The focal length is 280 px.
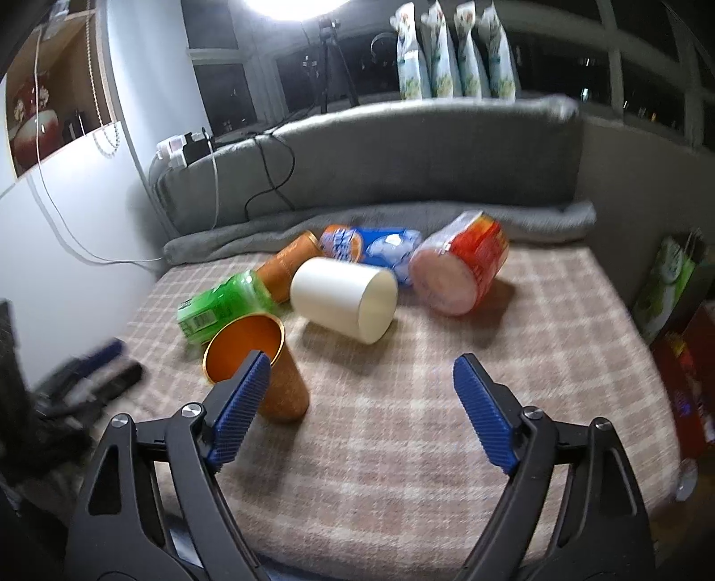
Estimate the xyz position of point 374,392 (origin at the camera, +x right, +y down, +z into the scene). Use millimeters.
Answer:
(13, 98, 231)

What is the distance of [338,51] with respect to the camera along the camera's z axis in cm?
35.6

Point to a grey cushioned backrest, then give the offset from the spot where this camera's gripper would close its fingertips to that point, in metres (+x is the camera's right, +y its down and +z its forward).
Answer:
[402, 161], offset (0.062, -0.214, 0.246)

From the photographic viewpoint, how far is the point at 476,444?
0.171 metres

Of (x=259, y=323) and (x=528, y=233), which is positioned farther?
(x=528, y=233)

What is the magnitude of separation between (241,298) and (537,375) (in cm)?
31.8

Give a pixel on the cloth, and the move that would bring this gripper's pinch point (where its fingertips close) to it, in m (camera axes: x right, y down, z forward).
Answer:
[492, 340], offset (0.130, 0.021, 0.117)

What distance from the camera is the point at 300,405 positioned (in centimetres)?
21.7

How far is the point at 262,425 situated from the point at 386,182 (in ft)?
1.189

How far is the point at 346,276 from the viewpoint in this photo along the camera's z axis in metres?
0.254

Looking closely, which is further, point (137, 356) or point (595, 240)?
point (595, 240)

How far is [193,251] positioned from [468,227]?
1.687 feet

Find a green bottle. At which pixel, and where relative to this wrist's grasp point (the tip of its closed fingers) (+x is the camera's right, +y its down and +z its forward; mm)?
(224, 304), offset (-160, -11, 166)

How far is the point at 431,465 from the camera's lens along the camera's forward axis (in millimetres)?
168

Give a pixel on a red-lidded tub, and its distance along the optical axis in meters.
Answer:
(460, 268), 0.235 meters

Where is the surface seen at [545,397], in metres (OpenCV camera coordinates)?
(0.159, 0.098, 0.181)

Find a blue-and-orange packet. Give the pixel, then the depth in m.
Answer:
[376, 246], 0.309 m

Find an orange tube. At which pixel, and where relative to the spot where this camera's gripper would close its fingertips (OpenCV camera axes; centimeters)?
(286, 264), offset (-9.0, -5.9, 19.8)

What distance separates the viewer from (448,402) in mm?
207

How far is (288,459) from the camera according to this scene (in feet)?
0.626

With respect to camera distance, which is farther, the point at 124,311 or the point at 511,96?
the point at 124,311

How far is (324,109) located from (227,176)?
8.71 inches

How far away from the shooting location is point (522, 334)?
24.0cm
